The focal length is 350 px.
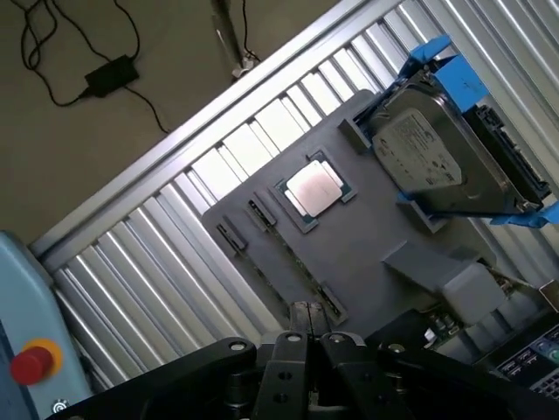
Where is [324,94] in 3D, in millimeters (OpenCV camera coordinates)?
(45, -117, 337)

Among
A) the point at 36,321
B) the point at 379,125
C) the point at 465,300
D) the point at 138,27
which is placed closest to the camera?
the point at 465,300

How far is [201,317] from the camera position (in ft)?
1.135

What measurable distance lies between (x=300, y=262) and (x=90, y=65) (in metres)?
1.203

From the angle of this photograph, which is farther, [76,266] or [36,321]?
[76,266]

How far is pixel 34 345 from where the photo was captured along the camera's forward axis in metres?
0.302

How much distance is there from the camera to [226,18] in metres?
0.576

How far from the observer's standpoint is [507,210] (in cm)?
20.1

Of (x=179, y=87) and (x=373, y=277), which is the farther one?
(x=179, y=87)

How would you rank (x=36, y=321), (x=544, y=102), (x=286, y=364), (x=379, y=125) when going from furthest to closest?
(x=544, y=102) → (x=36, y=321) → (x=379, y=125) → (x=286, y=364)

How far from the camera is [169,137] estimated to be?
337 millimetres

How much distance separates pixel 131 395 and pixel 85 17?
1.444m

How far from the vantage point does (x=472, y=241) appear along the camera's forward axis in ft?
1.091

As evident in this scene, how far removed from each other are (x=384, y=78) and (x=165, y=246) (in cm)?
27.3

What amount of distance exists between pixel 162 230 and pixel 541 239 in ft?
1.246

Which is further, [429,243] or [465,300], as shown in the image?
[429,243]

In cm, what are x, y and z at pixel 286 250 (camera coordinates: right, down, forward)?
(0.8, 3.5, 33.4)

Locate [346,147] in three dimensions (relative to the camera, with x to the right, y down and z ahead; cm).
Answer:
(6.5, -6.4, 33.0)

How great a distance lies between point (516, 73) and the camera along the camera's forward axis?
335 millimetres

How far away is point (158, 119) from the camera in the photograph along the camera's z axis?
1.168 meters

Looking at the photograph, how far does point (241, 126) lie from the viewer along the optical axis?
338mm

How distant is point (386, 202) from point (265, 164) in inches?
4.82
